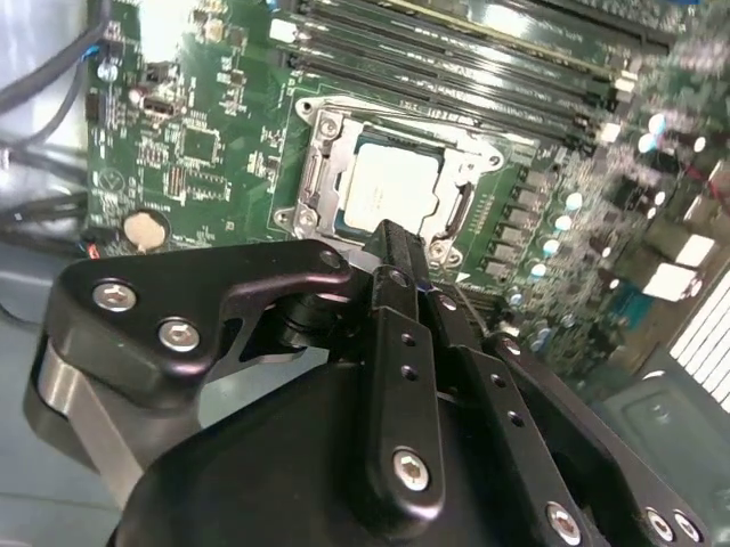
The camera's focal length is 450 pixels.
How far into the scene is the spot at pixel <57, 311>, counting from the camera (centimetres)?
6.7 cm
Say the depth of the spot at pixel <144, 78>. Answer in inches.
7.8 in
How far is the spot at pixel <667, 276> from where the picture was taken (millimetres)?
225 mm
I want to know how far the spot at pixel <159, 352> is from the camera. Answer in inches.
2.6 in
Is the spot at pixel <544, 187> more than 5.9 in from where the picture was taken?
yes
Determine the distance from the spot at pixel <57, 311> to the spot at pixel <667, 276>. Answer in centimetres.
25.4 cm
